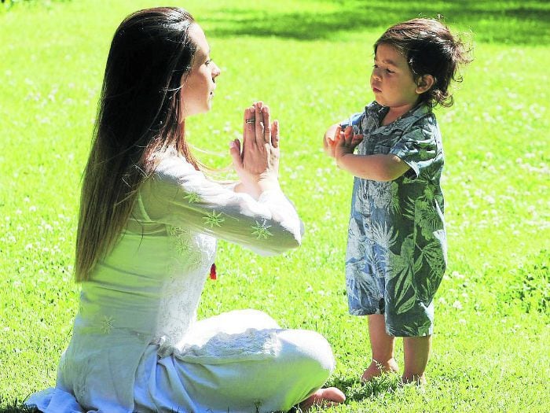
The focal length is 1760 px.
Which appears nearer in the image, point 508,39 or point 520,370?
point 520,370

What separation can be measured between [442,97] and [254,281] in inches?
135

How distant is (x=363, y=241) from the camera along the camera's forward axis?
28.5 feet

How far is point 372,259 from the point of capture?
862cm

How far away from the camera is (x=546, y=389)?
8.69 m

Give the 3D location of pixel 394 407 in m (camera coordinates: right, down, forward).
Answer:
(0.54, 0.92, 8.05)

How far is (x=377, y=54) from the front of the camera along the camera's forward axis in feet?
27.2

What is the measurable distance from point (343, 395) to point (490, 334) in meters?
2.43

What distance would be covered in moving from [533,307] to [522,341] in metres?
1.10

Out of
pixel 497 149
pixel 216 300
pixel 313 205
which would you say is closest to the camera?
pixel 216 300

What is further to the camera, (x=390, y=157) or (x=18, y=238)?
(x=18, y=238)

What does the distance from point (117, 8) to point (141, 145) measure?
26.5m

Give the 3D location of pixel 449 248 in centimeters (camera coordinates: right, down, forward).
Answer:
(129, 31, 1304)

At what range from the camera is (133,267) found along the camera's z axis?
290 inches

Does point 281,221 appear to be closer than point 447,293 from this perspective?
Yes

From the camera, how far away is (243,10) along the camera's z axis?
35838 millimetres

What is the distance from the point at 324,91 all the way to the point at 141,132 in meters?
15.2

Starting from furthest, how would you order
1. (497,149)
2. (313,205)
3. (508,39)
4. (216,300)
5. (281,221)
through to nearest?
(508,39) → (497,149) → (313,205) → (216,300) → (281,221)

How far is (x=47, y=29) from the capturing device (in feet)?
92.5

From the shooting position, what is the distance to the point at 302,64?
25.4 metres

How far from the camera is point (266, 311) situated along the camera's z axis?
10675mm

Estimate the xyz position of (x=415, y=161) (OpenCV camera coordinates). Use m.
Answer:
(0.64, -0.20, 8.04)

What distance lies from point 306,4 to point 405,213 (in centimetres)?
3121
